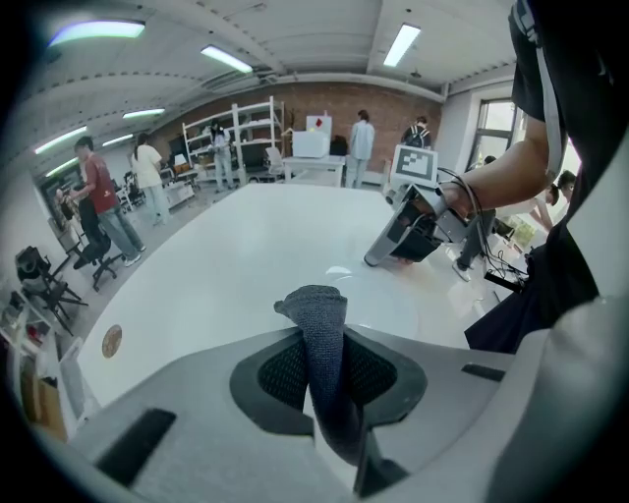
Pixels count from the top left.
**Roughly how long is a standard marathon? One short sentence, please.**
A marathon is about 42.2 kilometres long.

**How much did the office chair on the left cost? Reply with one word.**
Unknown

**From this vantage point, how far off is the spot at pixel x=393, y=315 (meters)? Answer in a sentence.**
The spot at pixel x=393, y=315 appears at a camera distance of 0.193 meters.

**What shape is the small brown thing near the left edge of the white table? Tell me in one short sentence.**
It looks round, like a disc.

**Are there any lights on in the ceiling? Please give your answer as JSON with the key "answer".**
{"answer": "yes"}

